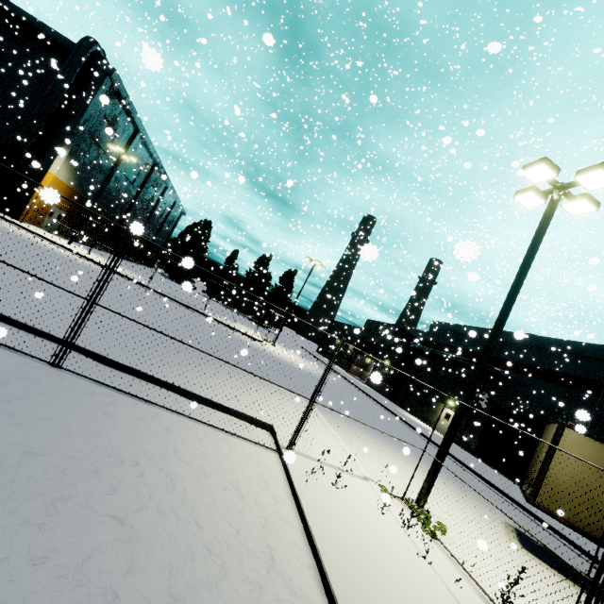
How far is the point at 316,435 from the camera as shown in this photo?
9250 mm

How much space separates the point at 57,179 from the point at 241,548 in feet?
118

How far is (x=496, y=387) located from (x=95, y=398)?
96.1ft

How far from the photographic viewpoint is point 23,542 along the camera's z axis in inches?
106

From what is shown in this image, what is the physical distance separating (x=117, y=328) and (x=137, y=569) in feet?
27.2

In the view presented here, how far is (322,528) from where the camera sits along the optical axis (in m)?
4.79

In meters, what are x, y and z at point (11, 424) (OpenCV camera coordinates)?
(-3.79, 1.60, 3.95)

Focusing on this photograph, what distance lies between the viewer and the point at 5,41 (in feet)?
83.0

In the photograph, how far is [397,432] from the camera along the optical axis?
60.8 ft

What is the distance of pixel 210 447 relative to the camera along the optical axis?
19.1ft

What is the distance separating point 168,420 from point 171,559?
3104 millimetres

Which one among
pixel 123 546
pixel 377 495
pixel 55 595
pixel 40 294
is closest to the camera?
pixel 55 595

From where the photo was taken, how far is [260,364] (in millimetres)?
17969

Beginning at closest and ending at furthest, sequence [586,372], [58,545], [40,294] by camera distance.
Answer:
[58,545], [40,294], [586,372]

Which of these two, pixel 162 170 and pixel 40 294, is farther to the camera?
pixel 162 170

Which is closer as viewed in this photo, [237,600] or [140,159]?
[237,600]

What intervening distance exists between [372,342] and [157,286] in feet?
104

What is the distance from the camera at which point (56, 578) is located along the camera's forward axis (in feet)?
8.34

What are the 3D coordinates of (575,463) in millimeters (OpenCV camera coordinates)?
(8262, 4895, 9133)

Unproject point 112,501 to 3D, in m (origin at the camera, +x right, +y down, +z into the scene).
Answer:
(-2.23, 2.36, 3.56)

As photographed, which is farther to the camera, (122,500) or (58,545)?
(122,500)

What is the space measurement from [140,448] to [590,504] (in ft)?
39.7

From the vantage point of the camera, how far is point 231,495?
4.73 m
